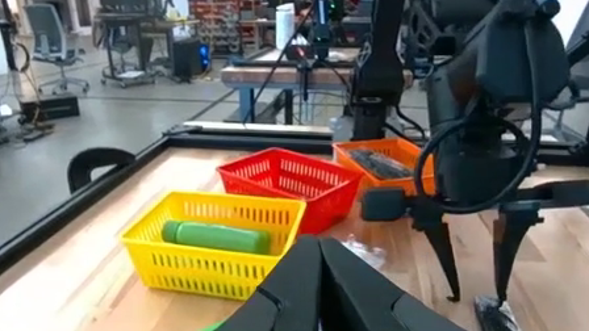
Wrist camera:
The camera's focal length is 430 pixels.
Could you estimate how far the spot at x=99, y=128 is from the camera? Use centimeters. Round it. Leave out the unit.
385

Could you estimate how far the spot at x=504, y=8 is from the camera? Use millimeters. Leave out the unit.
304

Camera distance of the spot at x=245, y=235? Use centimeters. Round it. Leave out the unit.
38

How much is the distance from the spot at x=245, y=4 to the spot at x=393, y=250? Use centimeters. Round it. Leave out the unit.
452

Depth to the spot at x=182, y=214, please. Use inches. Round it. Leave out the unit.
18

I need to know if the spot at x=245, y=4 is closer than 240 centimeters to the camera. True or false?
false

